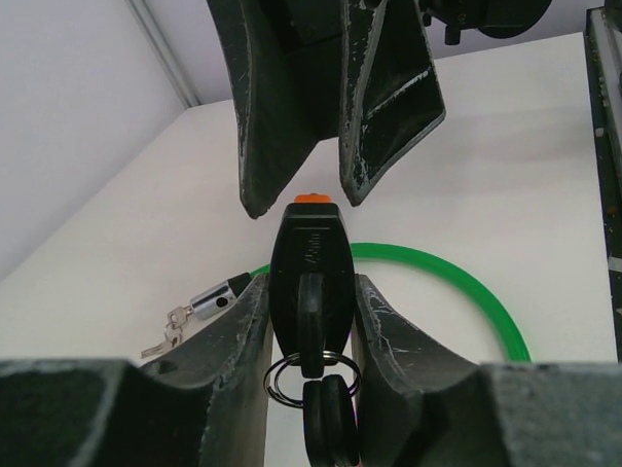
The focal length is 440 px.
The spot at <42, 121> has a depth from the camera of 67.0 centimetres.
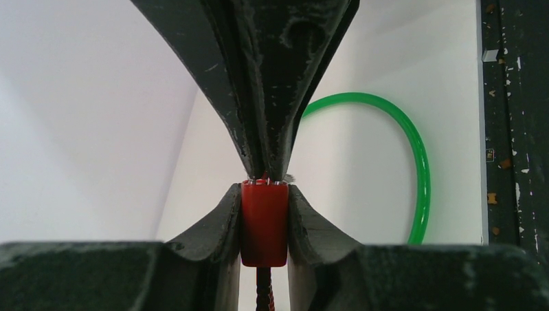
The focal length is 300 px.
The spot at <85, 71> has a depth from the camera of 68.5 centimetres.
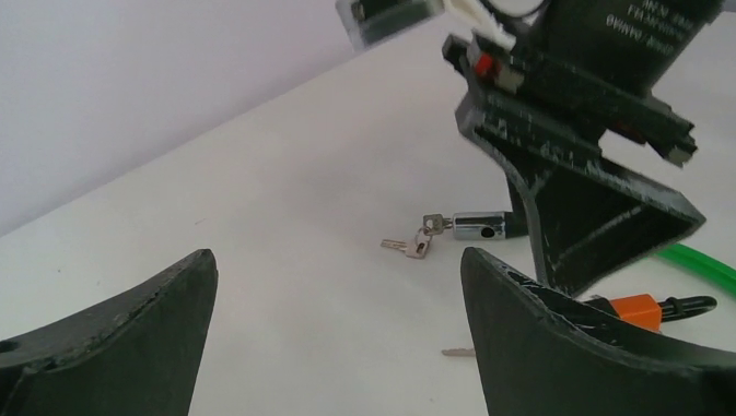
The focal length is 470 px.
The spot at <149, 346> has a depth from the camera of 9.6 centimetres.
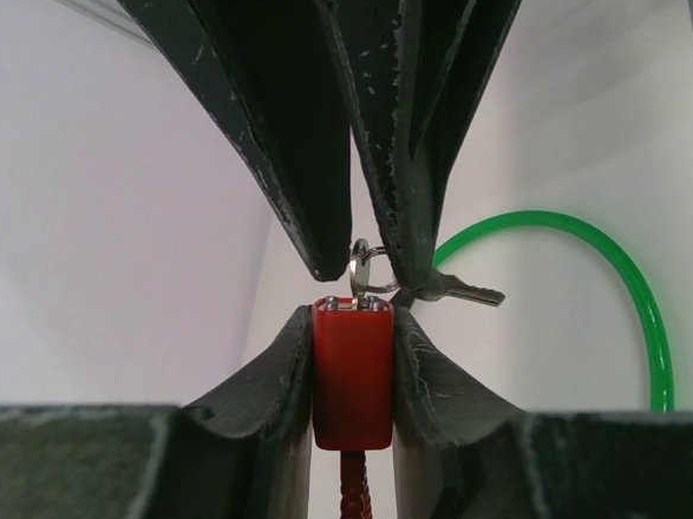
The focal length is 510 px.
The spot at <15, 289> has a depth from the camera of 68.8 centimetres.
